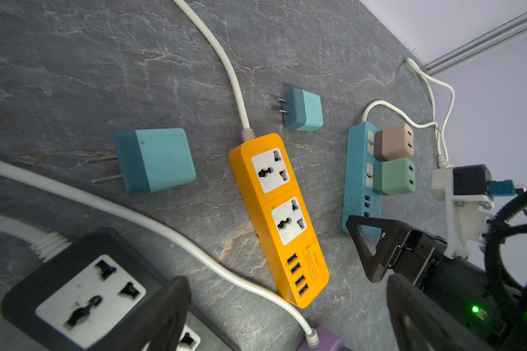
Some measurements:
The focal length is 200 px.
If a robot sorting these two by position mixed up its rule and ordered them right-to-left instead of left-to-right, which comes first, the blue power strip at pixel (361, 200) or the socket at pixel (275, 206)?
The blue power strip.
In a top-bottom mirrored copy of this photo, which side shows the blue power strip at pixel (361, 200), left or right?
Right.
